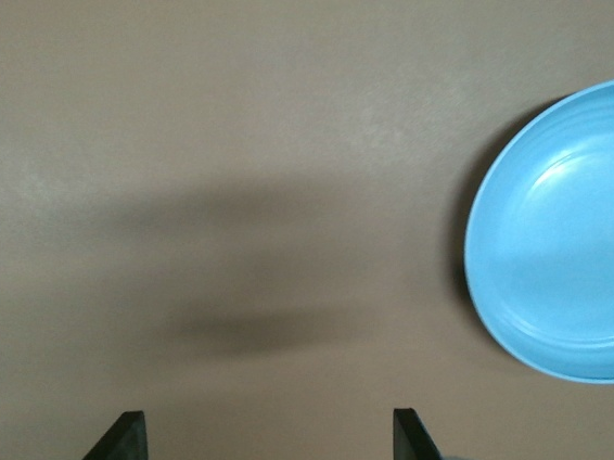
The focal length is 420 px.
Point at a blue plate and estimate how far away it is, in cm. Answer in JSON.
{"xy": [554, 238], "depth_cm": 28.3}
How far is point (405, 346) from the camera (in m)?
0.31
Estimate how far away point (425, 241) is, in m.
0.29
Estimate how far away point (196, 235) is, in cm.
30.3
